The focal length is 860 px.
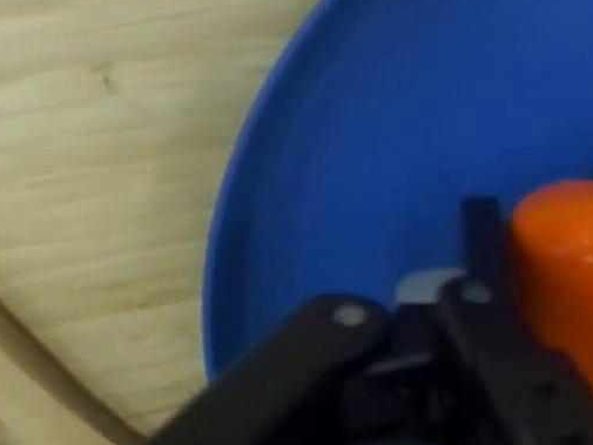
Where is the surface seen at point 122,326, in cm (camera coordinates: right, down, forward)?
(-4.3, 2.6, 23.3)

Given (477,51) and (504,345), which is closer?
(504,345)

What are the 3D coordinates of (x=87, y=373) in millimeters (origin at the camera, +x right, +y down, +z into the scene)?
(-53, 38, 238)

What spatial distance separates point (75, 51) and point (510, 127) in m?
0.105

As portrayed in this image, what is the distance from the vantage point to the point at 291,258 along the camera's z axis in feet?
0.740

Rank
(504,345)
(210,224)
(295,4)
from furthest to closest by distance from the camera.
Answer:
1. (210,224)
2. (295,4)
3. (504,345)

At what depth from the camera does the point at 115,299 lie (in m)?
0.230

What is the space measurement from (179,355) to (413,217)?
7.1 centimetres

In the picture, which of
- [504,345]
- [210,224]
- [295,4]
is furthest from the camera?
[210,224]

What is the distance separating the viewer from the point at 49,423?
0.762 feet

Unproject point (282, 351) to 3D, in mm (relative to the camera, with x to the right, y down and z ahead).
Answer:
(-1, 16, 114)

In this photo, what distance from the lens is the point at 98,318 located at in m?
0.232

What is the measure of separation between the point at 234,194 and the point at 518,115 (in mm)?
73

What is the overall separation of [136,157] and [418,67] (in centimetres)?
7.1

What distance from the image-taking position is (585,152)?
218 mm

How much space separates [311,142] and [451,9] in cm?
4.7

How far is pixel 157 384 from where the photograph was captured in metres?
0.240

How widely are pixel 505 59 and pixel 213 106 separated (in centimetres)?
7.2

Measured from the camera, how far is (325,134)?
8.38 inches

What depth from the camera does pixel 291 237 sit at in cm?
22.3

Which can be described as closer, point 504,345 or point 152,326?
point 504,345

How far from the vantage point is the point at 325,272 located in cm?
22.8
